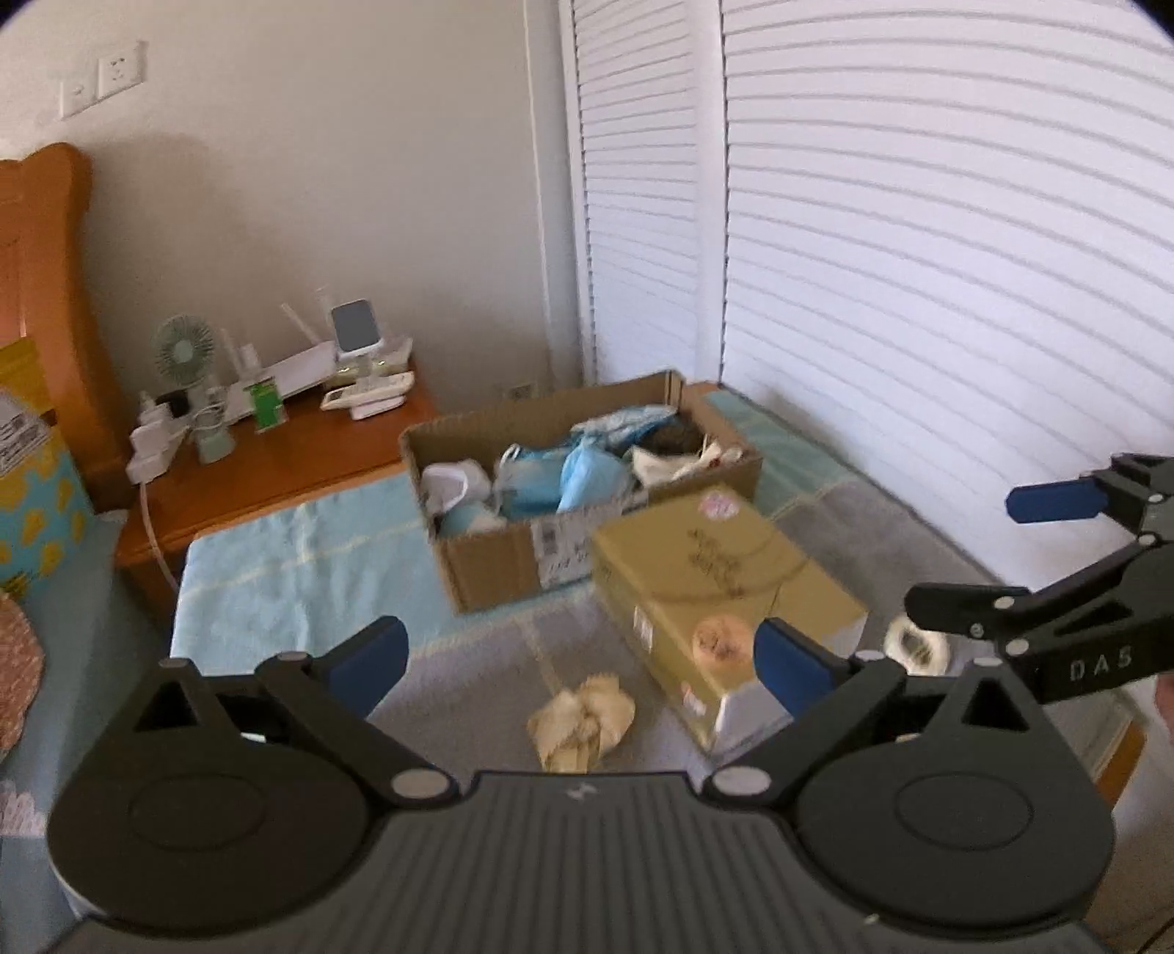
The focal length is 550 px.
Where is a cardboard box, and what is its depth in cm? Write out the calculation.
Pixel: (690, 574)
Endpoints: (643, 658), (800, 550)
Size in the image = sqrt((800 - 643)**2 + (658 - 550)**2) = 191 px
True size ~ 10.3 cm
Distance = focal length * true size / size in the image = 550 * 10.3 / 191 = 29.7 cm
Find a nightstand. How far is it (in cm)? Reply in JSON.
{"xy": [323, 452], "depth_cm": 64.2}
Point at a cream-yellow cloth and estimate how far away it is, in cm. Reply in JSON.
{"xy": [585, 723], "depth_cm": 25.2}
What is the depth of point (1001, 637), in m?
0.122
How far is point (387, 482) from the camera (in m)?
0.470
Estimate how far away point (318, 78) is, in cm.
62.9
